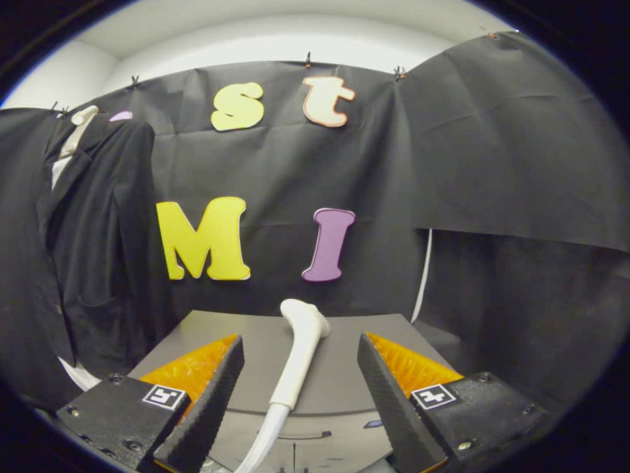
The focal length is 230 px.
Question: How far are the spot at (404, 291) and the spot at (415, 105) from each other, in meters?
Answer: 0.777 m.

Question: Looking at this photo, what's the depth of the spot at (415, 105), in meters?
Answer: 0.644 m.

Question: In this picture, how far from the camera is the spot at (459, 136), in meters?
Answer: 0.499 m.

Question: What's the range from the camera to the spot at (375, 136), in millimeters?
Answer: 744 mm.

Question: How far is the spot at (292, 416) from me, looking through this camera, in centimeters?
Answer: 19.9 cm.

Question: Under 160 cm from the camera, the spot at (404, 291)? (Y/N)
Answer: Y.

